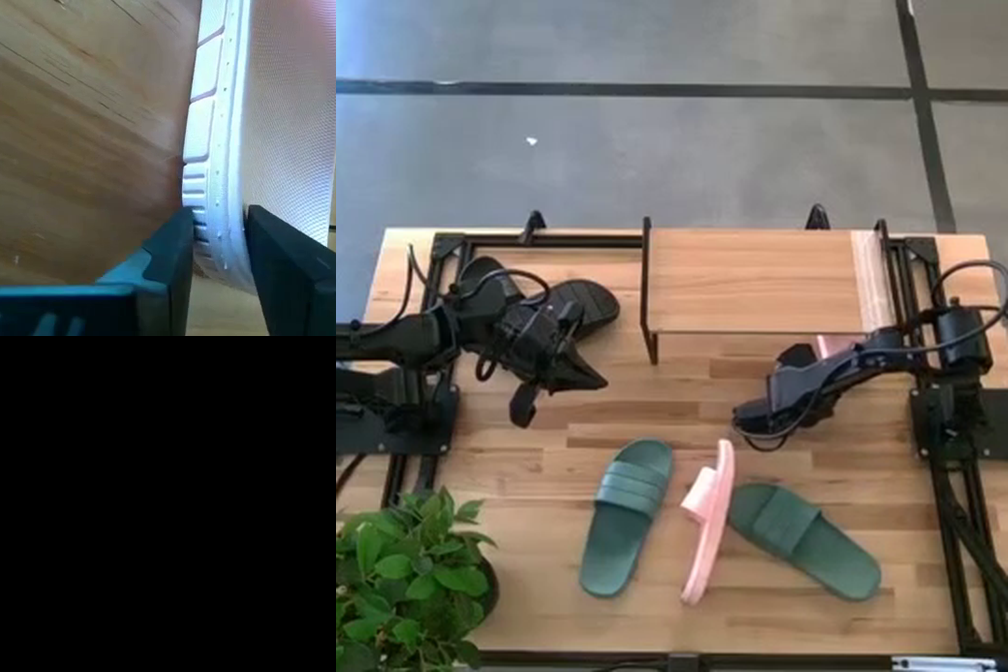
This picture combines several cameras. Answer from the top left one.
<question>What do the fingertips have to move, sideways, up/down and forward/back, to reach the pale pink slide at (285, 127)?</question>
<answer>Looks like 34 millimetres to the right, 20 millimetres up and 53 millimetres forward.</answer>
